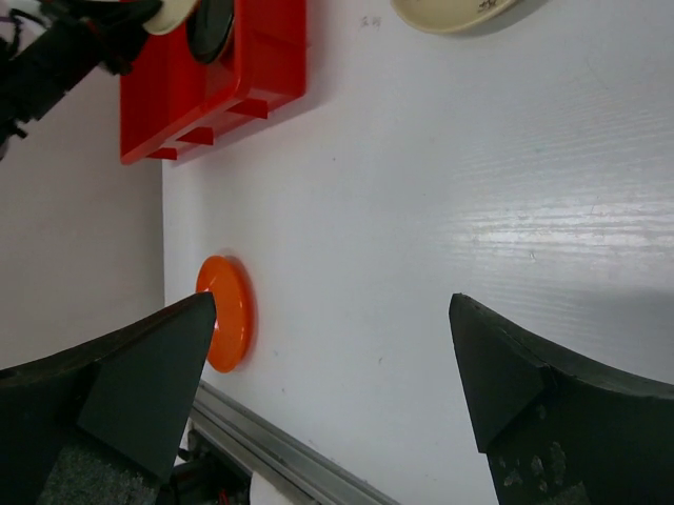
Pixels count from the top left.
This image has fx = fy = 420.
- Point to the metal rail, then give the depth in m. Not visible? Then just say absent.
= (x=279, y=452), 0.45 metres
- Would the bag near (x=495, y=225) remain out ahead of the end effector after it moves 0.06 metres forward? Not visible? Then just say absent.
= absent
